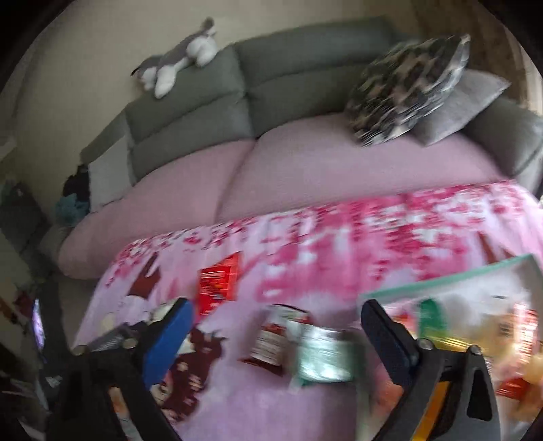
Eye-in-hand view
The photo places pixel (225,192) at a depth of 536 millimeters.
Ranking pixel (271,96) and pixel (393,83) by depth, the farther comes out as pixel (271,96).
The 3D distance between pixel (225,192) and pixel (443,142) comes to 581 millimeters.
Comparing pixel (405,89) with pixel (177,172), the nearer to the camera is pixel (405,89).
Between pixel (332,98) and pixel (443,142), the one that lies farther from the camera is pixel (332,98).
